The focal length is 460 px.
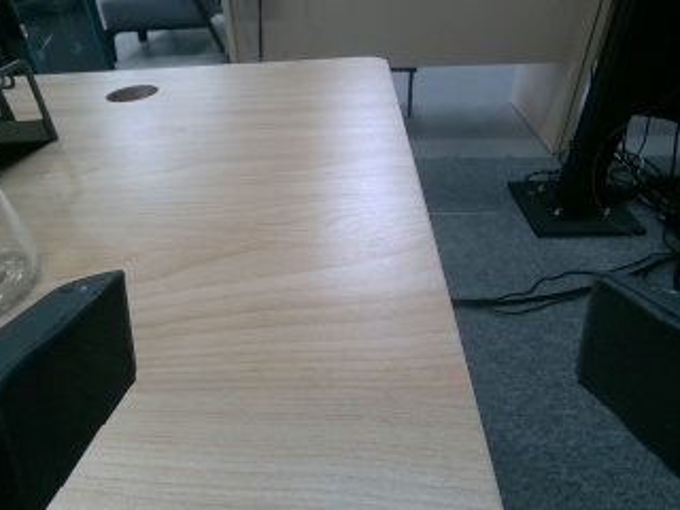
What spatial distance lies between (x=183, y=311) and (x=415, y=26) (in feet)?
5.02

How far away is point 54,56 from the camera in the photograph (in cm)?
148.8

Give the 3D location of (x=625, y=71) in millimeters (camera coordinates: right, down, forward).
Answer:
(671, -433, 1117)

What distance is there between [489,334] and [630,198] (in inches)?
28.64

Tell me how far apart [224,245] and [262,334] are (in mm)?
67

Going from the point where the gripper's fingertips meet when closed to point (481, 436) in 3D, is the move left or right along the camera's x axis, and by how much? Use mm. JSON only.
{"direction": "right", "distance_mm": 41}

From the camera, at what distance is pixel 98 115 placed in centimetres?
39.2

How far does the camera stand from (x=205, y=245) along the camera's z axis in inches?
9.12

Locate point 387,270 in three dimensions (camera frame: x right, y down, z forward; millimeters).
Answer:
(21, 7, 211)

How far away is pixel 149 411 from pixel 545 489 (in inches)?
31.96

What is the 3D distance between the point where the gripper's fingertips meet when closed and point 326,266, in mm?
103

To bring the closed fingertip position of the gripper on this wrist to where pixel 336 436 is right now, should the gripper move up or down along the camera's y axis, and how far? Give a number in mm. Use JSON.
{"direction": "down", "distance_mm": 51}

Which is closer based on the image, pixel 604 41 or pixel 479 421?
pixel 479 421

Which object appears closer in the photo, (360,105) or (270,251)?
(270,251)

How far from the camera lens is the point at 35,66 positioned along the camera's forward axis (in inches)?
54.70

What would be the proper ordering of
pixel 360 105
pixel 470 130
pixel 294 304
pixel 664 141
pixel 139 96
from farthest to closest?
pixel 470 130 → pixel 664 141 → pixel 139 96 → pixel 360 105 → pixel 294 304

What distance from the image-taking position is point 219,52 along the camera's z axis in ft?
10.11

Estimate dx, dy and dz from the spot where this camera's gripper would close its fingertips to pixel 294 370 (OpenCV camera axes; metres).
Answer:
(-0.020, 0.036, 0.055)

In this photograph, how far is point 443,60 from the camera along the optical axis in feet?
5.13

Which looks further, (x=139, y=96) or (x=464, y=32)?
(x=464, y=32)

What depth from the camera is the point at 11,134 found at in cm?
30.9

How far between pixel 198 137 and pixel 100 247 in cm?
13.9

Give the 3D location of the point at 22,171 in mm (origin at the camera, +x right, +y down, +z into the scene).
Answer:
(-222, -59, 309)

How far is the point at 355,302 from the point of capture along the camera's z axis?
196 mm

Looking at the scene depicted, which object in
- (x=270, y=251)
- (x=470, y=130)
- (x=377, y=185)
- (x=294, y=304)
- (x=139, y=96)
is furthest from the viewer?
(x=470, y=130)

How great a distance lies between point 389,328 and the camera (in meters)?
0.18

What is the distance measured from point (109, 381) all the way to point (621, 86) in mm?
1351
